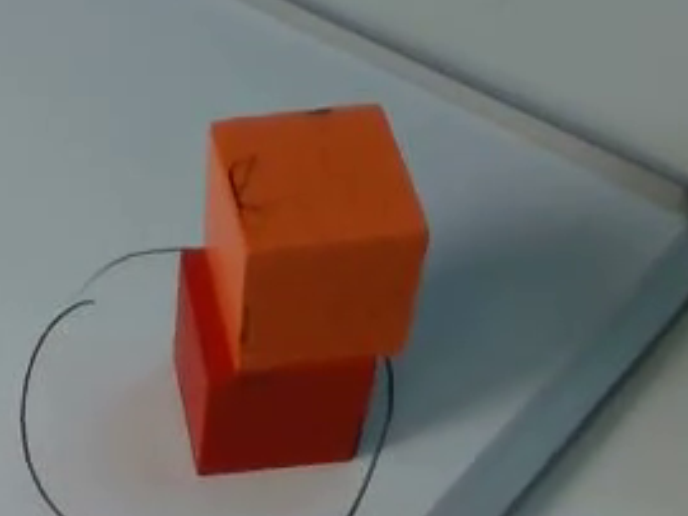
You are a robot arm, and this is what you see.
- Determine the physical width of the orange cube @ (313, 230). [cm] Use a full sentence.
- To grasp the orange cube @ (313, 230), the gripper must open about 6.4 centimeters.
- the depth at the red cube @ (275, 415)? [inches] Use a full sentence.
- The camera is separated from the red cube @ (275, 415) by 18.3 inches.
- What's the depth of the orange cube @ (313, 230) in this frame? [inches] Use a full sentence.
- Seen from the camera, the orange cube @ (313, 230) lies at a depth of 16.3 inches.
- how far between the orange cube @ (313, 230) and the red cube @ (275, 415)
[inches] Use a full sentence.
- A string stretched from the orange cube @ (313, 230) to the red cube @ (275, 415) would measure 2.9 inches.
